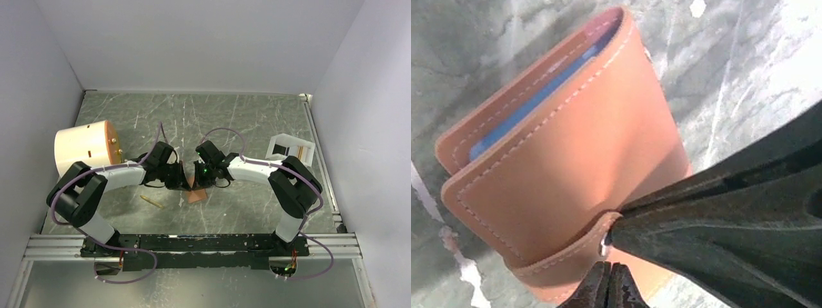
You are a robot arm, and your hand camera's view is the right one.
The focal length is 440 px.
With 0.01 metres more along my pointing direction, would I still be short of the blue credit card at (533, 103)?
Yep.

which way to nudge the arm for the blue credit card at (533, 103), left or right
Left.

